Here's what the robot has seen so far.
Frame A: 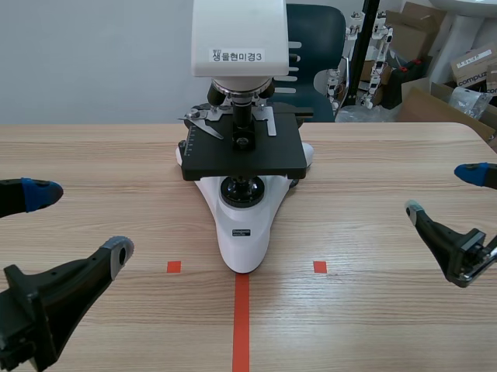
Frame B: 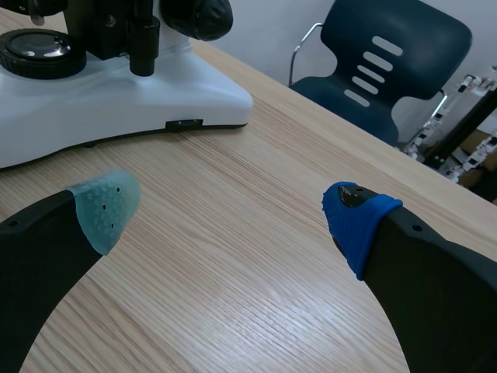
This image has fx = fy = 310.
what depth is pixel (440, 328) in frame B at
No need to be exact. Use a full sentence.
The depth of pixel (440, 328) in frame B is 72 millimeters.

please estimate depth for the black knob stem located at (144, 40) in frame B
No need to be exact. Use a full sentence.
From the lens, the black knob stem located at (144, 40) in frame B is about 244 millimeters away.

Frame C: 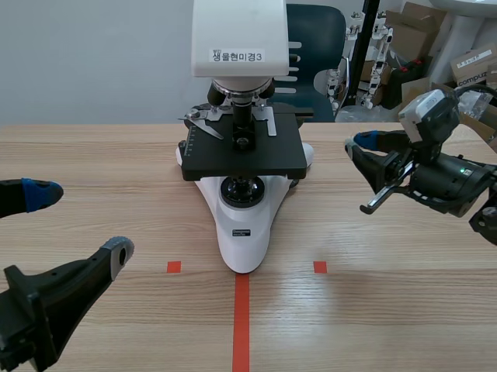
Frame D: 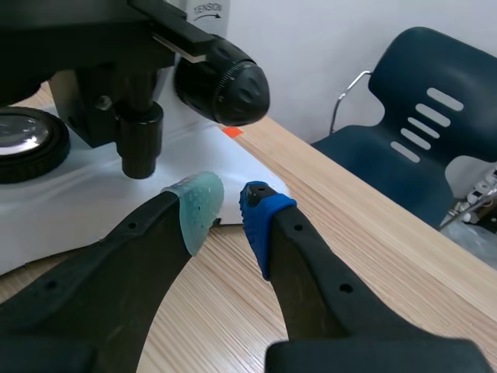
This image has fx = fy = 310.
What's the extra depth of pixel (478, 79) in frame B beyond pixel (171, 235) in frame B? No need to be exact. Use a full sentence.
The front-to-back separation from pixel (171, 235) in frame B back to pixel (478, 79) in frame B is 1046 millimeters.

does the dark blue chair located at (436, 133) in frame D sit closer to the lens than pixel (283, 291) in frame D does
no

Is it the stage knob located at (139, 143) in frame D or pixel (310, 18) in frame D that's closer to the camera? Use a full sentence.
Looking at the stage knob located at (139, 143) in frame D and pixel (310, 18) in frame D, what sits nearer the lens is the stage knob located at (139, 143) in frame D.

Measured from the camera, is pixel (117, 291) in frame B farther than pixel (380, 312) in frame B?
no

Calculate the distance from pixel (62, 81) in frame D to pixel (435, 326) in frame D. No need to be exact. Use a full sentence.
The straight-line distance between pixel (62, 81) in frame D and pixel (435, 326) in frame D is 352 millimeters.

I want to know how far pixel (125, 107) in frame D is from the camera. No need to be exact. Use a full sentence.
The z-distance from the camera to pixel (125, 107) in frame D is 165 millimeters.

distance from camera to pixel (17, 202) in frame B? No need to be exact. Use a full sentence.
The camera sees pixel (17, 202) in frame B at a depth of 247 millimeters.

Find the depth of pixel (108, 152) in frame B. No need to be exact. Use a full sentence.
Pixel (108, 152) in frame B lies at roughly 307 millimeters from the camera.

